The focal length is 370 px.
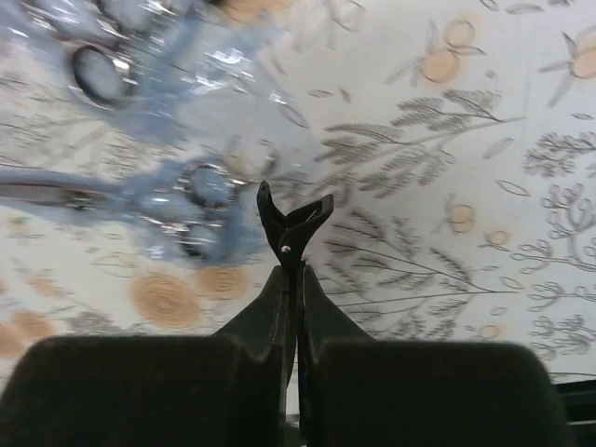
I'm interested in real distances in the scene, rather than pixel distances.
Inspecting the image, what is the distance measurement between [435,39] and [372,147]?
4.2 centimetres

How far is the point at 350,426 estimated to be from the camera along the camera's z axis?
0.030 meters

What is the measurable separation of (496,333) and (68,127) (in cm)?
22.5

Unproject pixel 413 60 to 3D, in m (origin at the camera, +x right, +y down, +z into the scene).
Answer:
(0.040, -0.059, 0.127)

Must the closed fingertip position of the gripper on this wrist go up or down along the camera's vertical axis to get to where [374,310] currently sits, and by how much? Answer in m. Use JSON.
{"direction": "down", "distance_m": 0.023}

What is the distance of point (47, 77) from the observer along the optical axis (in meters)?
0.152

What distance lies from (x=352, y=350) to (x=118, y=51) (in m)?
0.153

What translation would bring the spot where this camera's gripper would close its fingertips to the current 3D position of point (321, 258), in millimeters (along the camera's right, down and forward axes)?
(13, -4, 26)

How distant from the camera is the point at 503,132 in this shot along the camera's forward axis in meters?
0.134

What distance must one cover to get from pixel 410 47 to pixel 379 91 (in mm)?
17

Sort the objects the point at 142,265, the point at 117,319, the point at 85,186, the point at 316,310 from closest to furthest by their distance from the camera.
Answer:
the point at 316,310, the point at 85,186, the point at 142,265, the point at 117,319

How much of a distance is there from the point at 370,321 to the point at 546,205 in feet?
0.314

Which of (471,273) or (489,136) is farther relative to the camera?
(471,273)

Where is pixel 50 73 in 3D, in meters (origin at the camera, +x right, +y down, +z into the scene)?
(-0.103, -0.064, 0.150)

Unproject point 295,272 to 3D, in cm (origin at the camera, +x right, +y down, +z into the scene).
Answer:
(-0.1, 1.6, 13.4)

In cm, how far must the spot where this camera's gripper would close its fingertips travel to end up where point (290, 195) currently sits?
3.5

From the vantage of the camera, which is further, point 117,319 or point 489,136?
point 117,319

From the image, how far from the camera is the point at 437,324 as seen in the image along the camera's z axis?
7.23 inches

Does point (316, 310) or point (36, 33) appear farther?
point (36, 33)

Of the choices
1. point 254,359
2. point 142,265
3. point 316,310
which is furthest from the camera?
point 142,265

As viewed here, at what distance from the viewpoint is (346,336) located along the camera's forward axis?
0.258 ft

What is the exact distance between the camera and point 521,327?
0.578 ft

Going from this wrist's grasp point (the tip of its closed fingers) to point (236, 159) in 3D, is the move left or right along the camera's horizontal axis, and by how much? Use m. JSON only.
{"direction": "left", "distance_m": 0.025}

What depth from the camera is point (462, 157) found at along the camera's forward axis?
141 millimetres

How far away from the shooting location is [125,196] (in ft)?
0.569

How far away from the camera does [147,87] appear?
0.480 feet

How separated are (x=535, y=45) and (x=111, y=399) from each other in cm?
14.9
